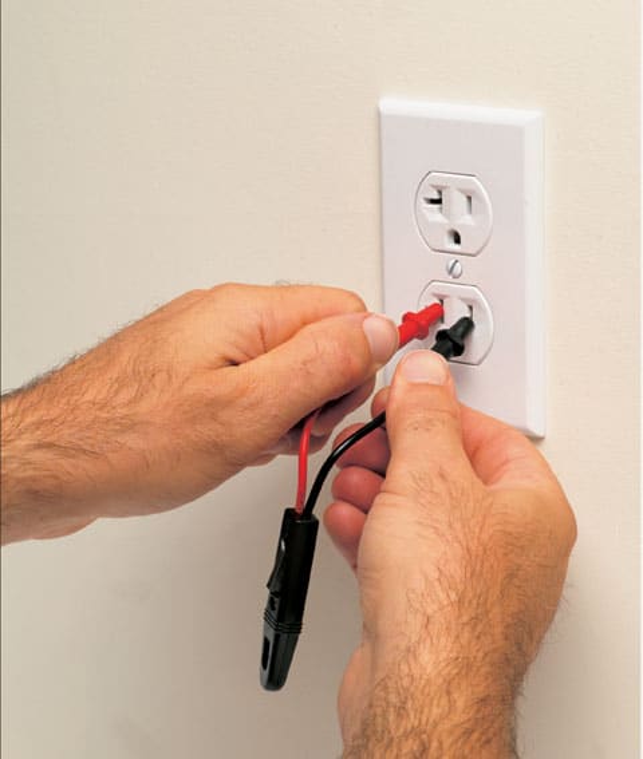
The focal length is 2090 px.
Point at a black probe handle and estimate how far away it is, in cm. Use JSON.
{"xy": [287, 596], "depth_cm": 69.5}
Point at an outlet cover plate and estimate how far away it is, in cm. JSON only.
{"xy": [494, 264], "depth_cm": 70.3}
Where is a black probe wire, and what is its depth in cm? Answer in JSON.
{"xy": [445, 348], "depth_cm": 71.3}
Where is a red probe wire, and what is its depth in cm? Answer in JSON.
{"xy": [405, 335], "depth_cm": 71.0}
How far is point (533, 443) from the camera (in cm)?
71.5
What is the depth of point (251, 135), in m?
0.768
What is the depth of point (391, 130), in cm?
72.0
